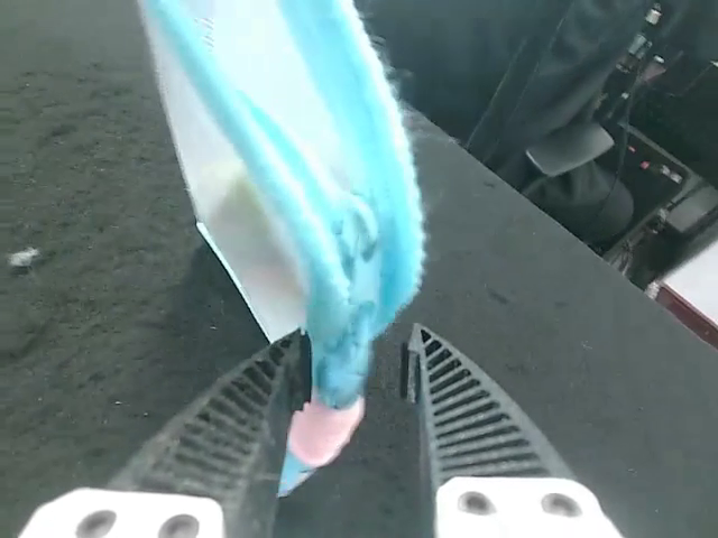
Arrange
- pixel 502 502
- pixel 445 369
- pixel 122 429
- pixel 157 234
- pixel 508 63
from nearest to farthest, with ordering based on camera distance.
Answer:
pixel 502 502 → pixel 445 369 → pixel 122 429 → pixel 157 234 → pixel 508 63

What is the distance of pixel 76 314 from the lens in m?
0.256

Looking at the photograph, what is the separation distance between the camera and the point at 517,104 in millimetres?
653

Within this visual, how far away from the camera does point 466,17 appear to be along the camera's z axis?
2.028 feet

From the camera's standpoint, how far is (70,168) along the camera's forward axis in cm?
30.7

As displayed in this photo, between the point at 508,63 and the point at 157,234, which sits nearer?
the point at 157,234

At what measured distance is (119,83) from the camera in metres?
0.366

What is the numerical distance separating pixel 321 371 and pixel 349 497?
134 mm

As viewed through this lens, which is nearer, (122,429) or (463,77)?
(122,429)

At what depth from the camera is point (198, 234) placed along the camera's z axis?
30.8 centimetres

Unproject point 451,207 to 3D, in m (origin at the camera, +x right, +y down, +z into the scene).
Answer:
(0.079, -0.045, 0.402)

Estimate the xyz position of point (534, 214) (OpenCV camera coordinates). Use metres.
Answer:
(0.154, -0.043, 0.430)

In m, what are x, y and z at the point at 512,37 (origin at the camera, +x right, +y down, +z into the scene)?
(0.191, -0.271, 0.607)

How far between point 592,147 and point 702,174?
0.644 meters

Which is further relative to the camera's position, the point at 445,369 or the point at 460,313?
the point at 460,313

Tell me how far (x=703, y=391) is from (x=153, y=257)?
0.388m

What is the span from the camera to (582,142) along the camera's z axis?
75.6 centimetres

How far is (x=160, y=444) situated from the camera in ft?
0.294

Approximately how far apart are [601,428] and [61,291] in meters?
0.322

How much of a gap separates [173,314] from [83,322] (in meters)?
0.042

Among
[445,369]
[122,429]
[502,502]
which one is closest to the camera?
[502,502]

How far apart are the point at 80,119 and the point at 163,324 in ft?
0.533

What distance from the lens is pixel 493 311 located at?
0.349m
